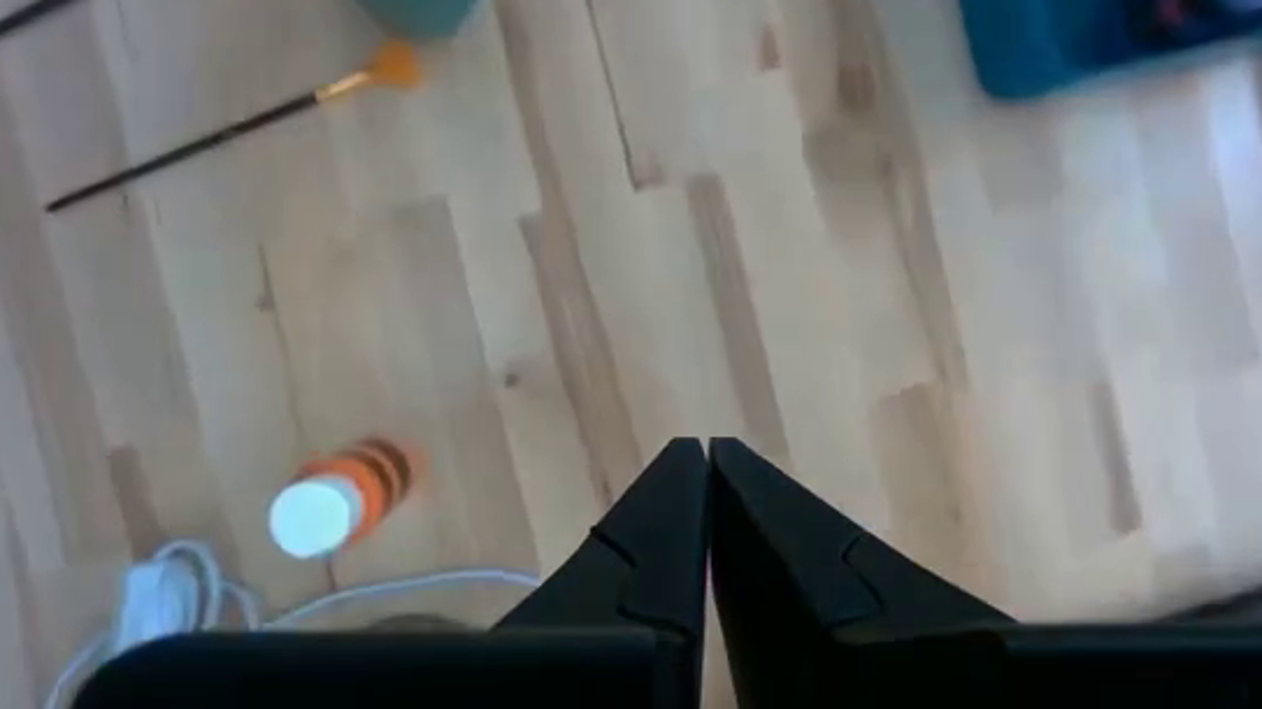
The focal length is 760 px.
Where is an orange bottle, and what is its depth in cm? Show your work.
Position in the image: (352, 484)
Edges: (309, 463), (373, 527)
Apparent size = sqrt((373 - 309)^2 + (527 - 463)^2) = 91 px
Real size ≈ 3.4 cm
Depth = focal length * real size / apparent size = 760 * 3.4 / 91 = 28.4 cm
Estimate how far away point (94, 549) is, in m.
0.340
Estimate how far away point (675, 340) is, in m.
0.369
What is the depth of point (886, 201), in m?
0.380
